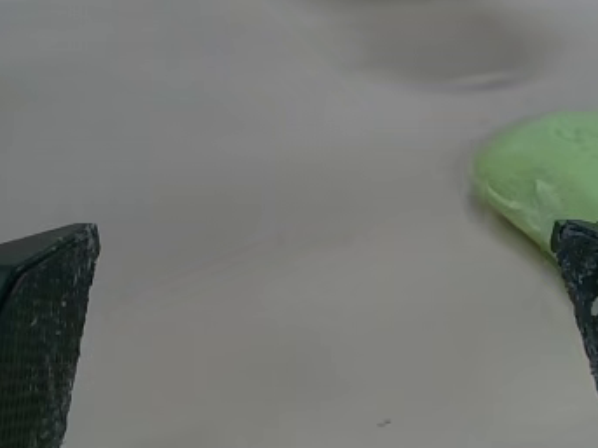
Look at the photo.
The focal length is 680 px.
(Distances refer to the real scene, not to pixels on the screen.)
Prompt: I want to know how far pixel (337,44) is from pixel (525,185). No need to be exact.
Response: Around 10 cm

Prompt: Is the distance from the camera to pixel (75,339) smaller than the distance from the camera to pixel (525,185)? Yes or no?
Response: Yes

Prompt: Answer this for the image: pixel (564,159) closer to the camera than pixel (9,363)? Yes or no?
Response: No

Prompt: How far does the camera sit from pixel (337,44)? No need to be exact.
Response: Around 25 cm

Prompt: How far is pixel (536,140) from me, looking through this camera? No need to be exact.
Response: Around 18 cm

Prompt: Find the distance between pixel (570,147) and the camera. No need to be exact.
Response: Around 18 cm

